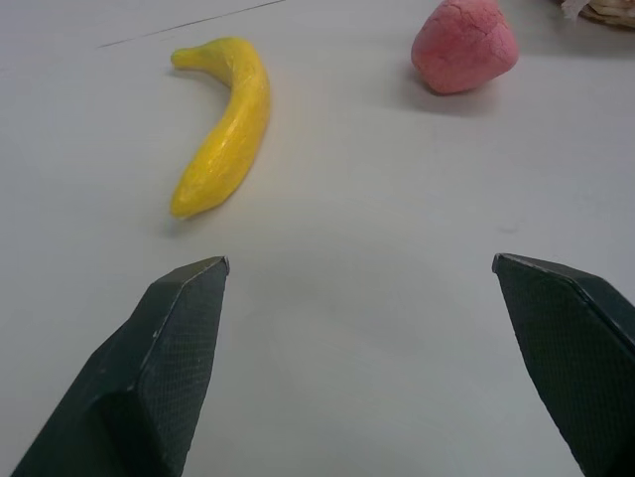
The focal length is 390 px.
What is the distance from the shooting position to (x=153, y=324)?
0.211 feet

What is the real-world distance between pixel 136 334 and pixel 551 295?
7.7cm

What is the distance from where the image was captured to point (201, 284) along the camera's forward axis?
8.2cm

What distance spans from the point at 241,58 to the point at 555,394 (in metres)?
0.26

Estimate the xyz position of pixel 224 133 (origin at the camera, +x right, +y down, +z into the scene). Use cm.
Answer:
(-5.3, -6.0, 22.4)

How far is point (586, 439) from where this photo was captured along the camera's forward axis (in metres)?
0.07

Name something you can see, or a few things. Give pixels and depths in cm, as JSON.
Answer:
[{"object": "banana", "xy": [225, 124], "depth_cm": 22.8}, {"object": "peach", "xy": [465, 45], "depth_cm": 22.9}]

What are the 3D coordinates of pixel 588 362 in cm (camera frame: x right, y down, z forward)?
(4.7, 2.1, 6.6)

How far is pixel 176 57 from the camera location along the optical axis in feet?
0.98

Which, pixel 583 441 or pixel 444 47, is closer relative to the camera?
pixel 583 441

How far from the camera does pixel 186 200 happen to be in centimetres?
20.5

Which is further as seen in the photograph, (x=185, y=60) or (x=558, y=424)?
(x=185, y=60)

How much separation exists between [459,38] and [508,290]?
0.19m

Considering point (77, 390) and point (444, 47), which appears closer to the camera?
point (77, 390)

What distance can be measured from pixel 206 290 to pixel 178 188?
0.451 feet

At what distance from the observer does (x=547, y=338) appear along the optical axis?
0.261 ft

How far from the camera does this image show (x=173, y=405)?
6.5 centimetres

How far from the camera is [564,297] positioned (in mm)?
73
